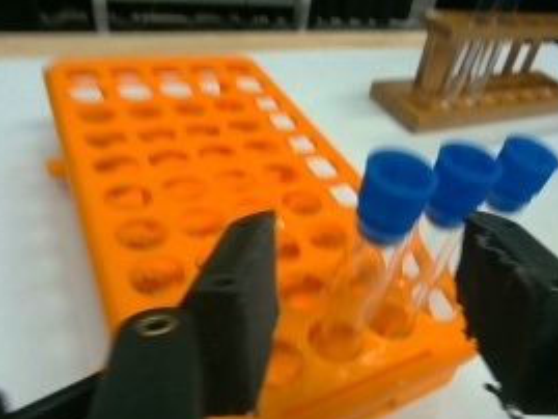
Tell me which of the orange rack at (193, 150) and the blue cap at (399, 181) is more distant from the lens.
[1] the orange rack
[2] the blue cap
[1]

